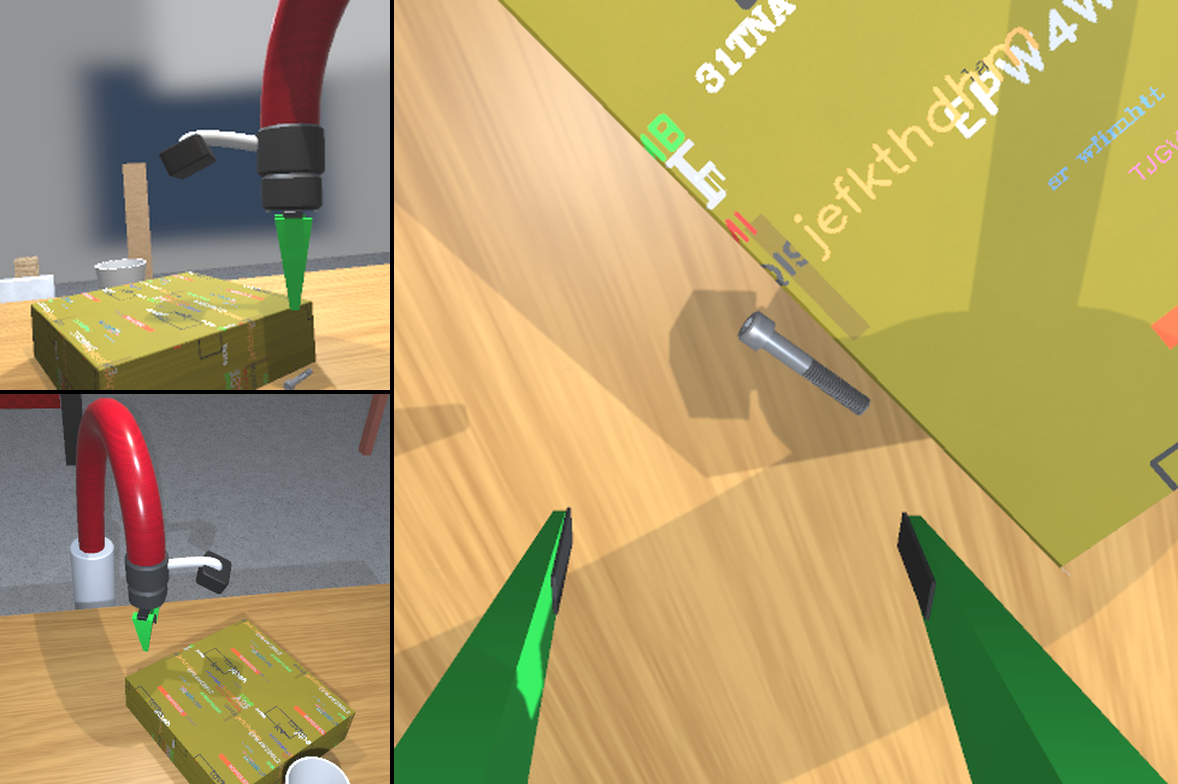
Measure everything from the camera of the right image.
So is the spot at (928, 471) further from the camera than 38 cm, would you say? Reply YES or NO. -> NO
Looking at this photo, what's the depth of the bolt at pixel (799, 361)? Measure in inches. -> Roughly 8.6 in.
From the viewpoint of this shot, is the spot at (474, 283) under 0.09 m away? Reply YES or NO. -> NO
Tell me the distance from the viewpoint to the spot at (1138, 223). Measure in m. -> That's 0.151 m.
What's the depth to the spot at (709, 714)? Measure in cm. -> 27.7 cm, roughly.
